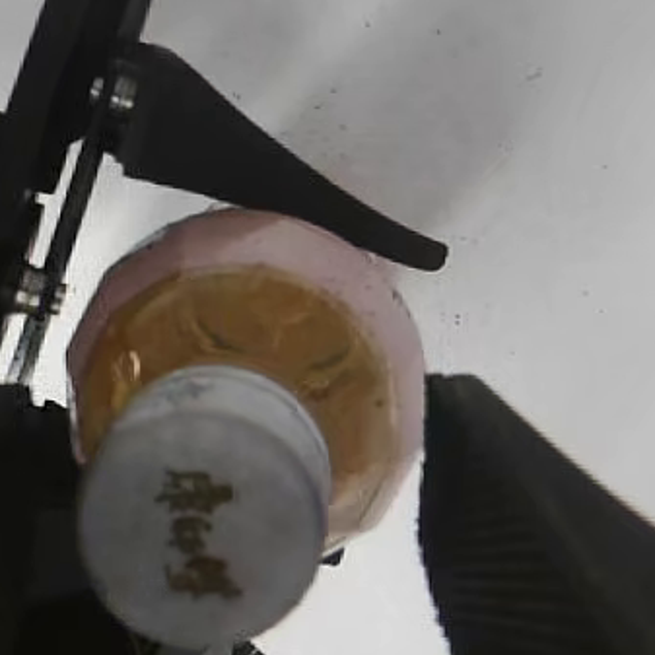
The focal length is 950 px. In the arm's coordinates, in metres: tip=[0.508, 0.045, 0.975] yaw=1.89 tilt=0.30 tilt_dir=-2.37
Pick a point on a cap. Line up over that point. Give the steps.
Cap: at (201, 531)
Going straight down, the gripper lands at: (230, 451)
Offset right in the image ~ -0.002 m
Offset up in the image ~ -0.006 m
Image right, in the arm's axes = (cos(yaw), sin(yaw)) = (cos(1.89), sin(1.89)) = (-0.314, 0.949)
Image up, in the arm's axes = (-sin(yaw), cos(yaw)) = (-0.949, -0.314)
Move = offset right * image right + offset up * image up = -0.002 * (-0.314, 0.949) + (-0.006) * (-0.949, -0.314) = (0.006, 0.000) m
New position = tip + move = (0.508, 0.045) + (0.006, 0.000) = (0.514, 0.045) m
Distance to move = sqrt(0.006**2 + 0.000**2) = 0.006 m
Lined up before the move (within 0.02 m)? 0.006 < 0.02, so yes
